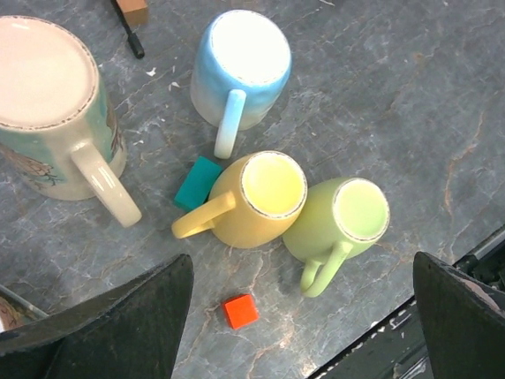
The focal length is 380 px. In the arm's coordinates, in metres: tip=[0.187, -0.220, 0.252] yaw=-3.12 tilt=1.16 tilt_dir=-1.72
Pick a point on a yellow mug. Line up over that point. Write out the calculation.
Yellow mug: at (249, 212)
Where the gripper would land: (209, 288)
Error right in the picture: about 0.013 m
Error up in the picture: about 0.054 m
Picture right, in the arm's axes = (cos(yaw), sin(yaw)) = (cos(-3.12), sin(-3.12)) = (-1.000, -0.022)
Picture up, in the arm's axes = (-sin(yaw), cos(yaw)) = (0.022, -1.000)
Move = error right * picture right + error up * picture up = 0.013 * (-1.000, -0.022) + 0.054 * (0.022, -1.000) = (-0.012, -0.054) m
Goal = tip + move = (0.187, -0.220) + (-0.012, -0.054) = (0.175, -0.274) m
Distance to move = sqrt((-0.012)^2 + (-0.054)^2) = 0.055 m
Lined up already (within 0.02 m)? 0.055 >= 0.02, so no
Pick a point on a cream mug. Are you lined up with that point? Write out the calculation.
Cream mug: at (26, 83)
Where the gripper would land: (209, 288)
Error right in the picture: about -0.132 m
Error up in the picture: about 0.108 m
Picture right, in the arm's axes = (cos(yaw), sin(yaw)) = (cos(-3.12), sin(-3.12)) = (-1.000, -0.022)
Picture up, in the arm's axes = (-sin(yaw), cos(yaw)) = (0.022, -1.000)
Move = error right * picture right + error up * picture up = -0.132 * (-1.000, -0.022) + 0.108 * (0.022, -1.000) = (0.134, -0.105) m
Goal = tip + move = (0.187, -0.220) + (0.134, -0.105) = (0.321, -0.325) m
Distance to move = sqrt(0.134^2 + (-0.105)^2) = 0.170 m
Lined up (within 0.02 m)? 0.170 >= 0.02, so no
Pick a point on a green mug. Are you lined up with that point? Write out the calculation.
Green mug: at (340, 225)
Where the gripper would land: (209, 288)
Error right in the picture: about 0.089 m
Error up in the picture: about 0.048 m
Picture right, in the arm's axes = (cos(yaw), sin(yaw)) = (cos(-3.12), sin(-3.12)) = (-1.000, -0.022)
Picture up, in the arm's axes = (-sin(yaw), cos(yaw)) = (0.022, -1.000)
Move = error right * picture right + error up * picture up = 0.089 * (-1.000, -0.022) + 0.048 * (0.022, -1.000) = (-0.088, -0.050) m
Goal = tip + move = (0.187, -0.220) + (-0.088, -0.050) = (0.099, -0.270) m
Distance to move = sqrt((-0.088)^2 + (-0.050)^2) = 0.101 m
Lined up (within 0.02 m)? 0.101 >= 0.02, so no
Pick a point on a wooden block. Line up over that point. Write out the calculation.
Wooden block: at (137, 18)
Where the gripper would land: (209, 288)
Error right in the picture: about -0.090 m
Error up in the picture: about 0.264 m
Picture right, in the arm's axes = (cos(yaw), sin(yaw)) = (cos(-3.12), sin(-3.12)) = (-1.000, -0.022)
Picture up, in the arm's axes = (-sin(yaw), cos(yaw)) = (0.022, -1.000)
Move = error right * picture right + error up * picture up = -0.090 * (-1.000, -0.022) + 0.264 * (0.022, -1.000) = (0.096, -0.262) m
Goal = tip + move = (0.187, -0.220) + (0.096, -0.262) = (0.283, -0.482) m
Distance to move = sqrt(0.096^2 + (-0.262)^2) = 0.279 m
Lined up already (within 0.02 m)? 0.279 >= 0.02, so no
